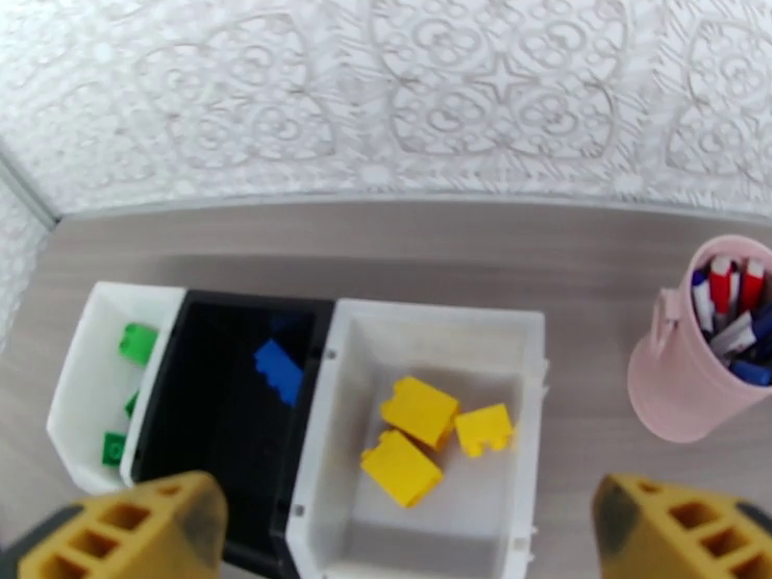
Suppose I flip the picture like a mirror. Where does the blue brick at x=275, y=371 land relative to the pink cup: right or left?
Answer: Right
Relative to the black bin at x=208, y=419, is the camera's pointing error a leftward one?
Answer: No
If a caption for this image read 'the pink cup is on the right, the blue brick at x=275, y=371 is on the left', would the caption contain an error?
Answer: No
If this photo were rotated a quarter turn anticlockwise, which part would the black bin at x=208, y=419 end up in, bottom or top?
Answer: Bottom
